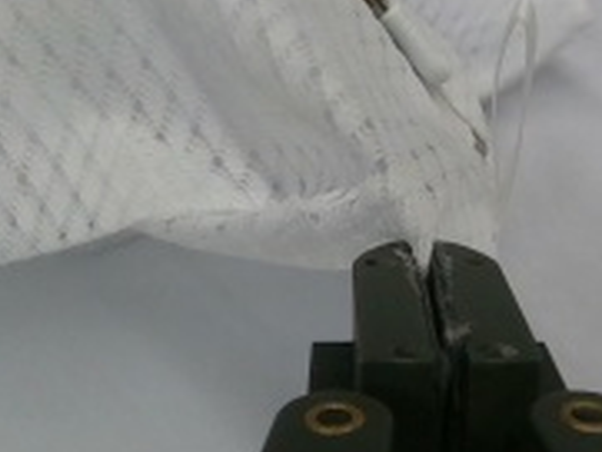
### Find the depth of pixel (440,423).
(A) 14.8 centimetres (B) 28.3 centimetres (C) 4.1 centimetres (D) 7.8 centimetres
(D) 7.8 centimetres

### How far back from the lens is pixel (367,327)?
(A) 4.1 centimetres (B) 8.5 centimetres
(B) 8.5 centimetres

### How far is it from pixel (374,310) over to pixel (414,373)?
1.3 centimetres

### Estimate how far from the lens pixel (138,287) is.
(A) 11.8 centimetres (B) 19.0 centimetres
(B) 19.0 centimetres

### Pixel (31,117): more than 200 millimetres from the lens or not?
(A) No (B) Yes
(A) No

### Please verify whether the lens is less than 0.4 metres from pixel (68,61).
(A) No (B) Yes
(B) Yes

